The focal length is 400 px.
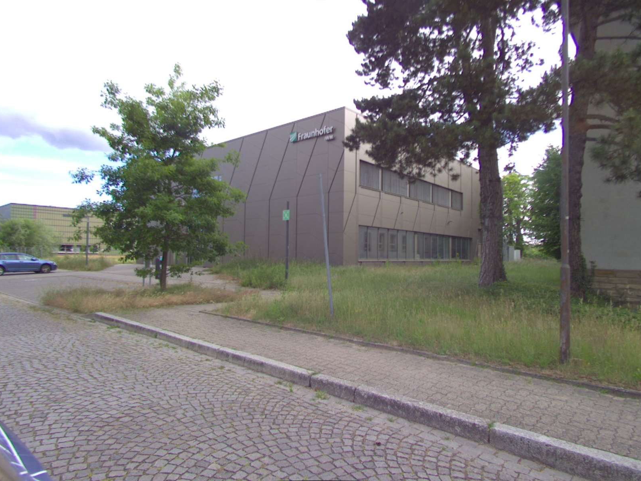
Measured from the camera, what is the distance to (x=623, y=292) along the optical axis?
14.7 metres

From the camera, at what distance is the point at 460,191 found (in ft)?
121

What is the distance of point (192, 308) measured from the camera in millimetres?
10235

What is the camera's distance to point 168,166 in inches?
477

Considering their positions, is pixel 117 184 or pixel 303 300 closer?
pixel 303 300

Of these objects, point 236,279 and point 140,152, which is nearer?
point 140,152

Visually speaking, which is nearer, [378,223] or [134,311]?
[134,311]

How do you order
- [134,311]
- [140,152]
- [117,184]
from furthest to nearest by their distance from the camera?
1. [117,184]
2. [140,152]
3. [134,311]

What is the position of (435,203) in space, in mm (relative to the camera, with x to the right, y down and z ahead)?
(9667, -2973, 33380)

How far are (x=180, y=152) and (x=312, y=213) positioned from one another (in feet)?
42.7

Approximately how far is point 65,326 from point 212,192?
575 cm

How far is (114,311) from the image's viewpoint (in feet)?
31.6

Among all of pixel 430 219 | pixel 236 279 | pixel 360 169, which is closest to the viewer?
pixel 236 279

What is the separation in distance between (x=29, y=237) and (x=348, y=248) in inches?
2606

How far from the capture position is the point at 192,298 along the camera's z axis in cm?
1123

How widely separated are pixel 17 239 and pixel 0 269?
48421 millimetres

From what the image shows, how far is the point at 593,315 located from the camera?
7.51 metres

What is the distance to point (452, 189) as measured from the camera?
117 ft

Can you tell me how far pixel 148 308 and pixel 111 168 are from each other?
513cm

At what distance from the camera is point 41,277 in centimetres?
2452

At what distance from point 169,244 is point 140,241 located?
1.35 m

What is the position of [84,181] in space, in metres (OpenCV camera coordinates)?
(-6.79, -1.65, 11.56)

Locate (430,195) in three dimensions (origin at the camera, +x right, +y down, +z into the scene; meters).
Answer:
(9.00, -3.62, 32.60)
